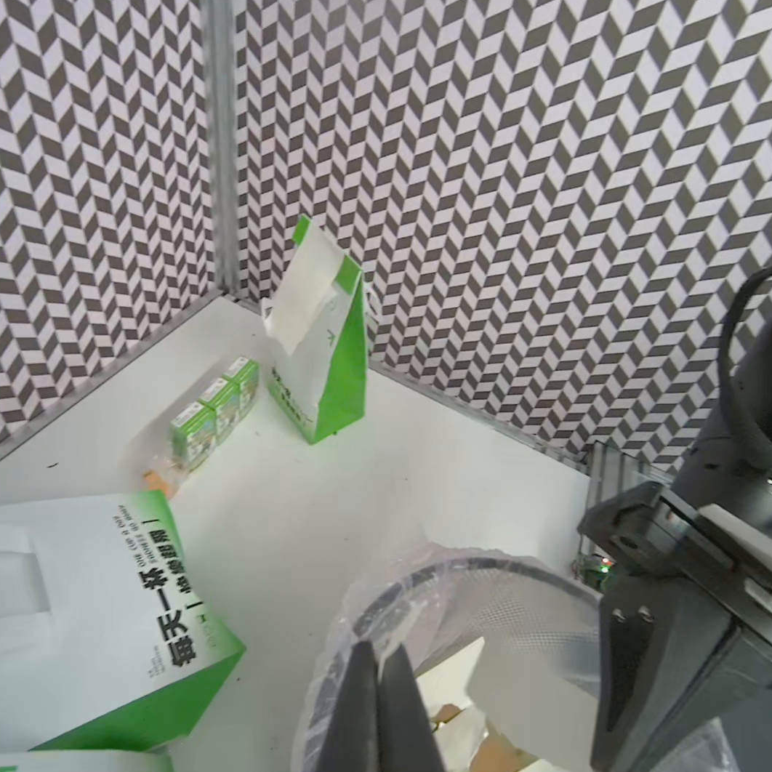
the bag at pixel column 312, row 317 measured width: 12.4 cm
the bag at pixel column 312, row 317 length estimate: 27.9 cm
